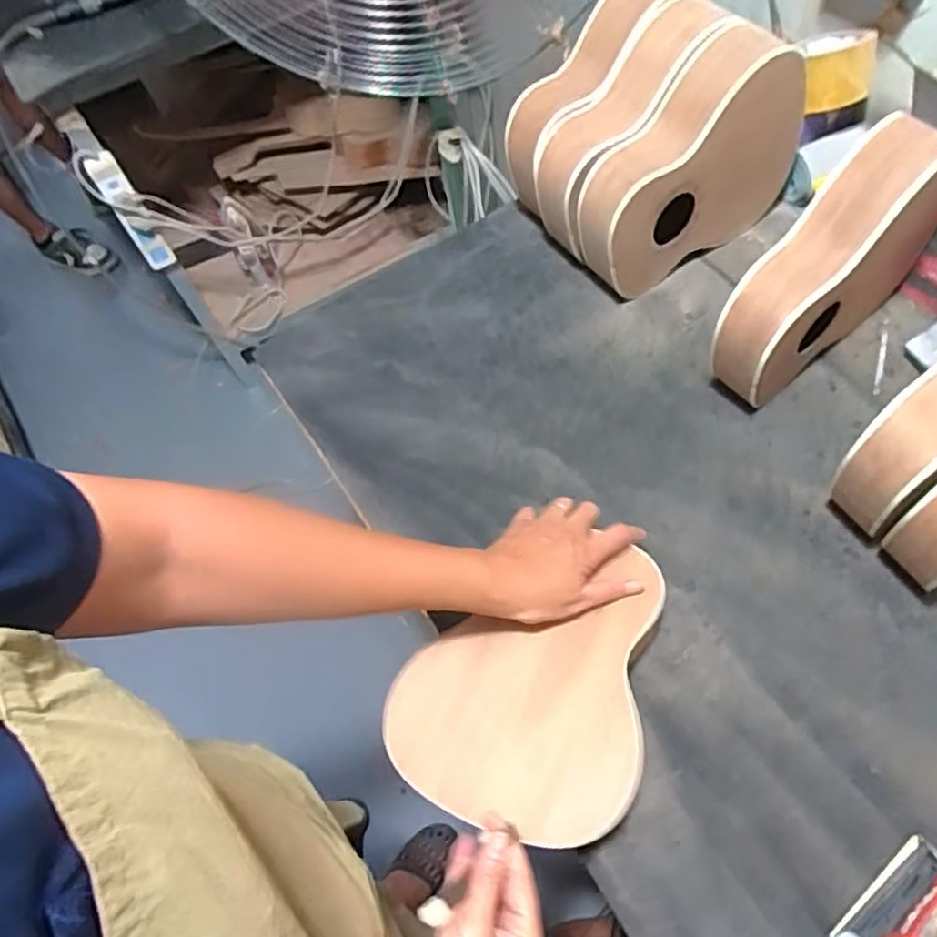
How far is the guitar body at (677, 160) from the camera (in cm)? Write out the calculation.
Edge pixels: (802, 54), (599, 279)
Real size ≈ 33.3 cm
Size in pixels = sqrt((802 - 599)^2 + (279 - 54)^2) = 303 px
Focal length ≈ 660 px
Depth = focal length * real size / size in pixels = 660 * 33.3 / 303 = 72.5 cm
